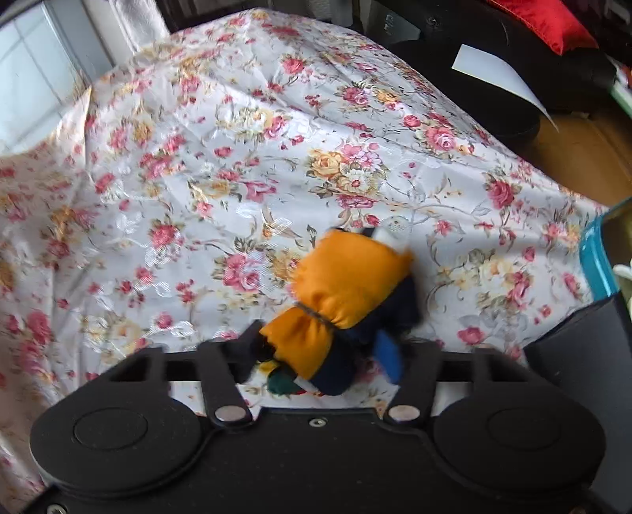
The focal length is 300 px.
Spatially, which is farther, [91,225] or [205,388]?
[91,225]

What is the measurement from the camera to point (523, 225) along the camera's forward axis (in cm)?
17.3

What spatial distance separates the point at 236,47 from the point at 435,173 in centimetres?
24.1

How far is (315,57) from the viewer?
0.810ft

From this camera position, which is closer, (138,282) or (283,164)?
(138,282)

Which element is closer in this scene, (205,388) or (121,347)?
(205,388)

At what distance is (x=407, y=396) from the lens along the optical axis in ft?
0.215

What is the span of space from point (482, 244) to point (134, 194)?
0.268 metres

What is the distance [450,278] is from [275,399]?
0.394 ft

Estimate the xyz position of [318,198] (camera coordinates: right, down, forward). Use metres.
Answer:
(0.000, -0.037, 0.185)

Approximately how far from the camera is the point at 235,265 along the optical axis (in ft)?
0.580

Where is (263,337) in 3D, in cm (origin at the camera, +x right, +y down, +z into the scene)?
(-2.1, 3.1, 11.2)

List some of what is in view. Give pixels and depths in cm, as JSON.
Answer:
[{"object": "floral tablecloth", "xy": [236, 157], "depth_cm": 21.5}]

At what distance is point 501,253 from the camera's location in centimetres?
16.3

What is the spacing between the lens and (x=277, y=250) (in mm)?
178

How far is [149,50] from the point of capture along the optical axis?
270mm

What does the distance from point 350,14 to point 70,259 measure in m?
0.804

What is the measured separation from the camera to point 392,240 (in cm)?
16.7
